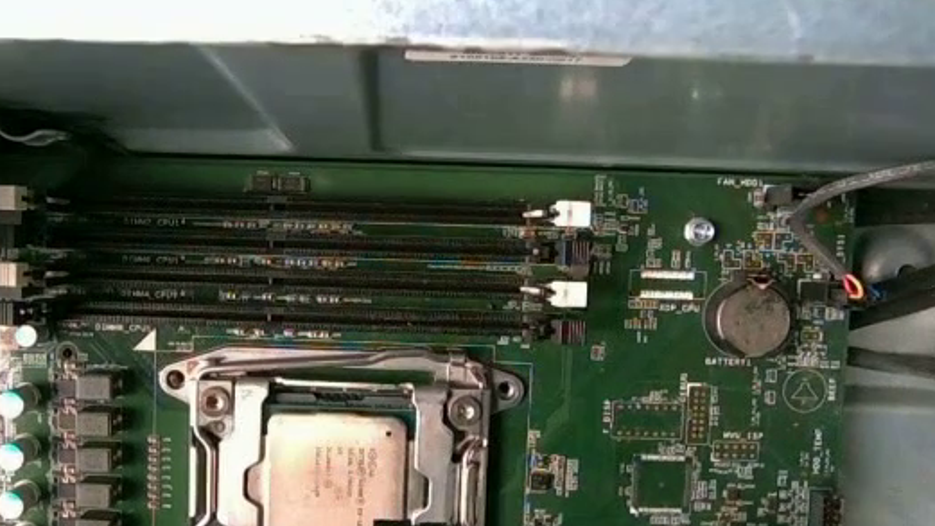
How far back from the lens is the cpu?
approx. 19.6 cm
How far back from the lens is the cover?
approx. 19.7 cm
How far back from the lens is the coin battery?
approx. 19.3 cm
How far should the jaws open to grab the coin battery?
approx. 2.3 cm
